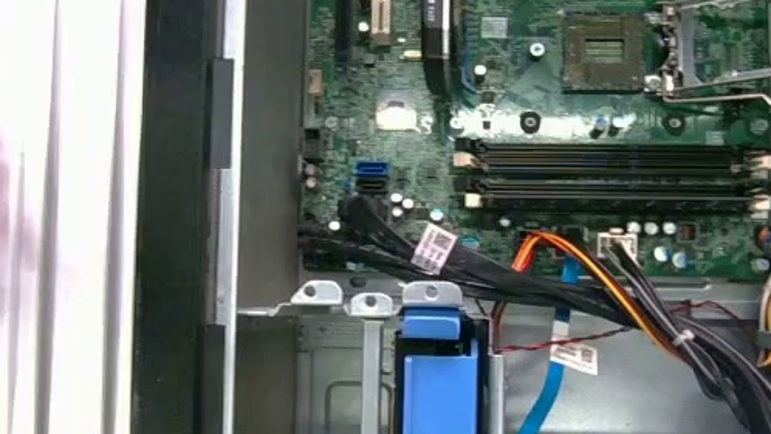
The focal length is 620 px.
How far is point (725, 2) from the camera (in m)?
0.310
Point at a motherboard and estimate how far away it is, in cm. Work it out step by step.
Pixel: (517, 70)
Opposite edges: (306, 76), (767, 93)
Size in the image = sqrt((767 - 306)**2 + (93 - 76)**2) = 461 px
True size ~ 23.8 cm
Depth = focal length * true size / size in the image = 620 * 23.8 / 461 = 32.0 cm
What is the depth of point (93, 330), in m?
0.350
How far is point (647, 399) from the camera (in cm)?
33.2
